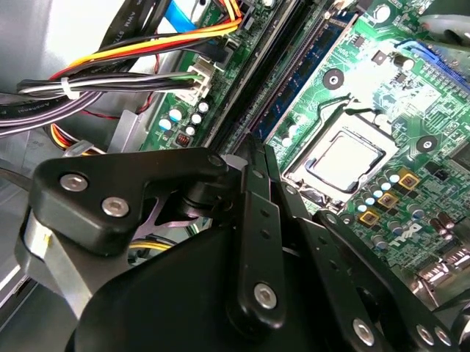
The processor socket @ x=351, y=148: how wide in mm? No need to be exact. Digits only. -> 61
